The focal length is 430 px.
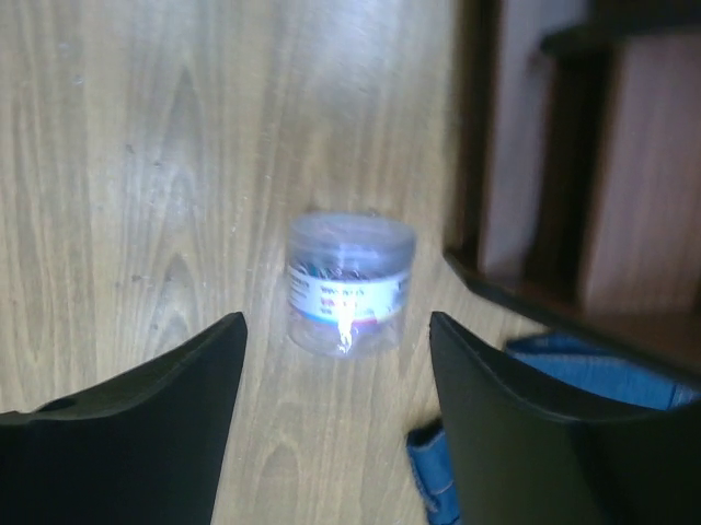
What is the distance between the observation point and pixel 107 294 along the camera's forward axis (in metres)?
0.230

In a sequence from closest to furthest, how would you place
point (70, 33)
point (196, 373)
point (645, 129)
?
point (196, 373) < point (645, 129) < point (70, 33)

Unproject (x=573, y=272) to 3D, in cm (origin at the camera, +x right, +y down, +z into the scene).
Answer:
(8.7, 0.3, 16.9)

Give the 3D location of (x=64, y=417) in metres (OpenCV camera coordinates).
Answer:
(-0.042, 0.022, 0.062)

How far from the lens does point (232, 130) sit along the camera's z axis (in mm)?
208

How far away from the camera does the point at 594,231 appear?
153mm

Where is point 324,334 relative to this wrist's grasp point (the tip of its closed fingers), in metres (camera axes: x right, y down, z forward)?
(-0.006, 0.010, 0.037)

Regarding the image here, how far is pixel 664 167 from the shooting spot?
14.4 cm

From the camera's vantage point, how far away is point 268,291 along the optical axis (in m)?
0.239

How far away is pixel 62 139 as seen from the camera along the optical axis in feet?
0.660

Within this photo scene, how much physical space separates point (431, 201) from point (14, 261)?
0.716 feet

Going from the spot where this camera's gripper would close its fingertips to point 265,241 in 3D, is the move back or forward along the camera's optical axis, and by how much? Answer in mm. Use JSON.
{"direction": "forward", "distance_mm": 80}

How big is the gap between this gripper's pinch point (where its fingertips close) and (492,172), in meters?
0.095

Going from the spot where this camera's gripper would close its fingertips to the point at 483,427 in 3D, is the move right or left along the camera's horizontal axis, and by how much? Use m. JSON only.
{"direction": "right", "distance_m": 0.033}

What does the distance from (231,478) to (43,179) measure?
209 mm

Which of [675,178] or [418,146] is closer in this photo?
[675,178]

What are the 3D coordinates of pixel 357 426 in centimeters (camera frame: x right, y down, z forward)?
(0.3, 10.4, 27.8)

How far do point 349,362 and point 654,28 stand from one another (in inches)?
8.17

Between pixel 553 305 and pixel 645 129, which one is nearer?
pixel 645 129

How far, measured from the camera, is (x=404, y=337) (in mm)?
258

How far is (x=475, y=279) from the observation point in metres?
0.199

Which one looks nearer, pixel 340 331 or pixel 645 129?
pixel 645 129

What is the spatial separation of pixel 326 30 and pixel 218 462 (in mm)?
183

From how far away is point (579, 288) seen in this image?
0.162 metres

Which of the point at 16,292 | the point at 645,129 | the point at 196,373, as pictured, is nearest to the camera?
the point at 196,373

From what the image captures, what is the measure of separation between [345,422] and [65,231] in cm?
19.4

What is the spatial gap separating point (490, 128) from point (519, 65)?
26 millimetres
